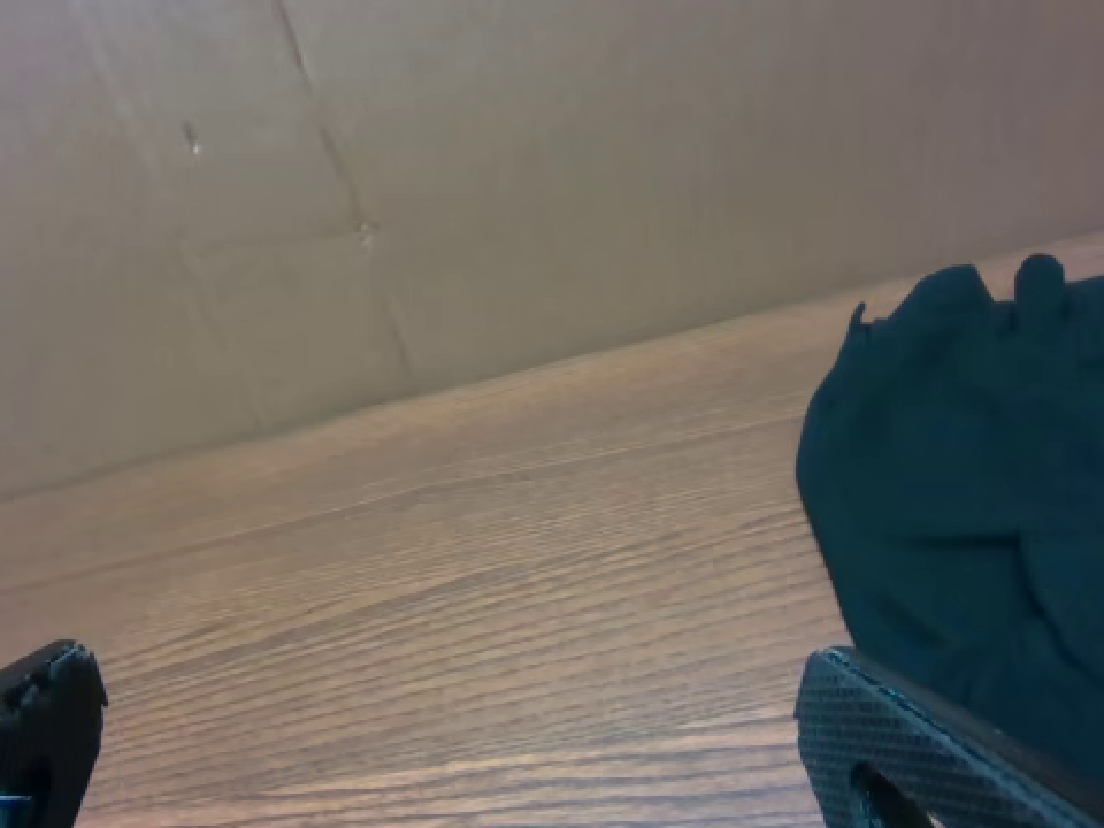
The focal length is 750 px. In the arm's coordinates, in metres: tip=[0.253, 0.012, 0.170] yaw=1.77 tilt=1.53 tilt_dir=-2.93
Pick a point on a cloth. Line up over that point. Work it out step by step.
Cloth: at (994, 456)
Going straight down, the gripper lands: below the image
Error right in the image ~ 0.224 m
Error up in the image ~ 0.247 m
Image right, in the arm's axes = (cos(yaw), sin(yaw)) = (cos(1.77), sin(1.77)) = (-0.198, 0.980)
Image up, in the arm's axes = (-sin(yaw), cos(yaw)) = (-0.980, -0.198)
Move = error right * image right + error up * image up = 0.224 * (-0.198, 0.980) + 0.247 * (-0.980, -0.198) = (-0.286, 0.171) m
Goal = tip + move = (0.253, 0.012) + (-0.286, 0.171) = (-0.033, 0.183) m
Distance to move = sqrt((-0.286)**2 + 0.171**2) = 0.333 m
Already lined up (within 0.02 m)? 0.333 >= 0.02, so no
